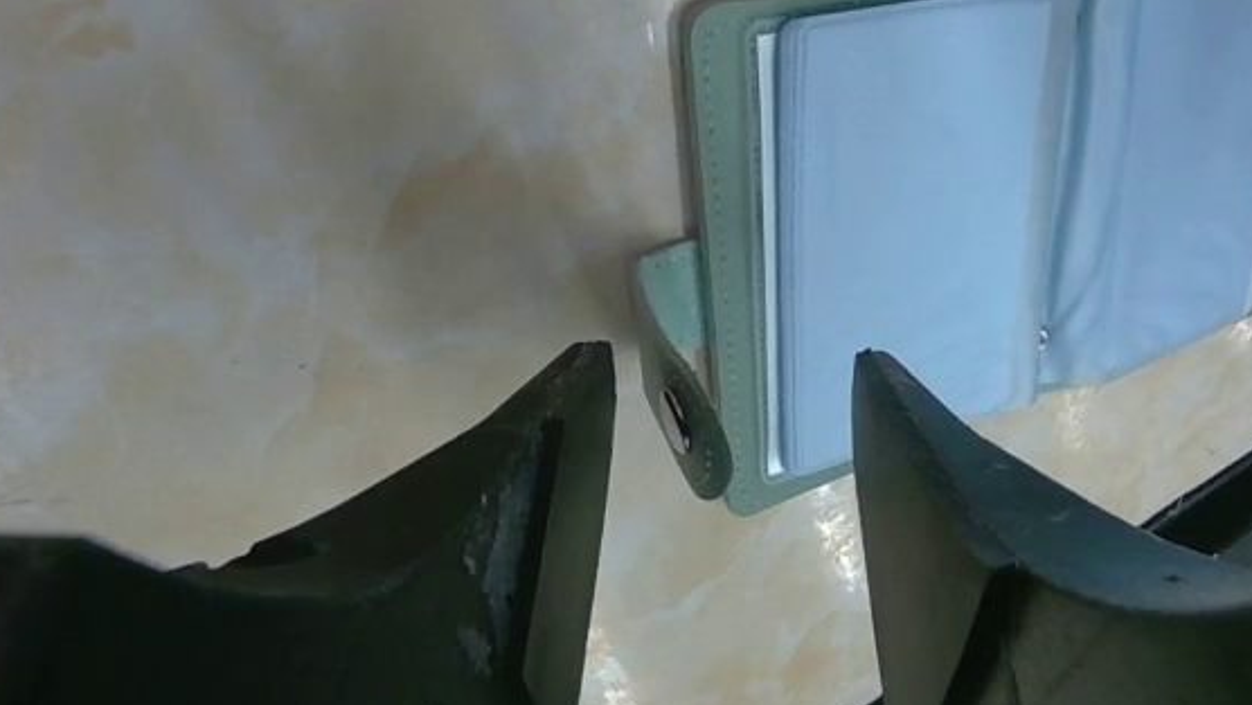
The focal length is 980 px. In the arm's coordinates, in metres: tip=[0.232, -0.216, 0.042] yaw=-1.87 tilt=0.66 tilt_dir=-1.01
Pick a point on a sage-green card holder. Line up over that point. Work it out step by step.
Sage-green card holder: pixel (719, 390)
Going straight down, the gripper lands at: (652, 304)
Error right in the image ≈ 0.013 m
Error up in the image ≈ -0.020 m
Image right, in the arm's axes = (cos(yaw), sin(yaw)) = (cos(-1.87), sin(-1.87)) = (-0.295, -0.956)
Image up, in the arm's axes = (-sin(yaw), cos(yaw)) = (0.956, -0.295)
Move = error right × image right + error up × image up = 0.013 × (-0.295, -0.956) + (-0.020) × (0.956, -0.295) = (-0.023, -0.007) m
Goal = tip + move = (0.232, -0.216) + (-0.023, -0.007) = (0.209, -0.223) m
Length of the move = √((-0.023)² + (-0.007)²) = 0.024 m
Lined up already (within 0.02 m)? 0.024 ≥ 0.02, so no
